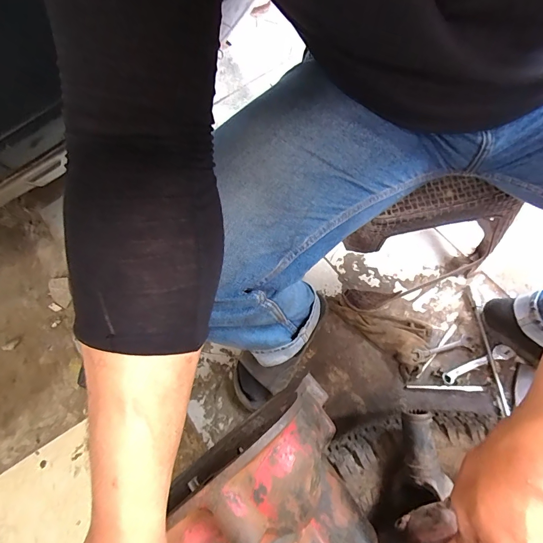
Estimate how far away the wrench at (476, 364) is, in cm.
70.8
